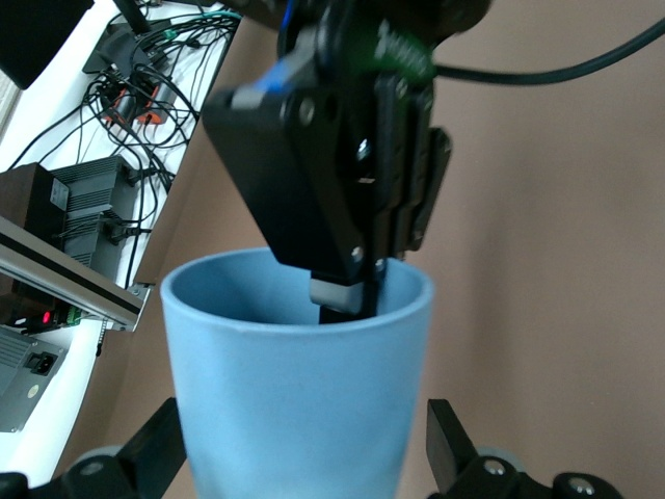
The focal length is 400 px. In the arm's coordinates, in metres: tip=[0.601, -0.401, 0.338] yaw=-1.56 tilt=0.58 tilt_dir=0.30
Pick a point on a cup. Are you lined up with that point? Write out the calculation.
Cup: at (296, 408)
Where the gripper would land: (310, 406)
Offset right in the picture: about 0.011 m (measured parallel to the ground, though from here the point appears left of the landing spot)
Offset up in the picture: about -0.006 m
Picture right, in the arm's axes = (cos(yaw), sin(yaw)) = (cos(-1.56), sin(-1.56)) = (0.011, -1.000)
Picture up, in the arm's axes = (-sin(yaw), cos(yaw)) = (1.000, 0.011)
Move = offset right * picture right + offset up * picture up = 0.011 * (0.011, -1.000) + (-0.006) * (1.000, 0.011) = (-0.006, -0.011) m
Goal = tip + move = (0.601, -0.401) + (-0.006, -0.011) = (0.595, -0.412) m
Distance to move = sqrt((-0.006)^2 + (-0.011)^2) = 0.013 m
Lined up (within 0.02 m)? 0.013 < 0.02, so yes
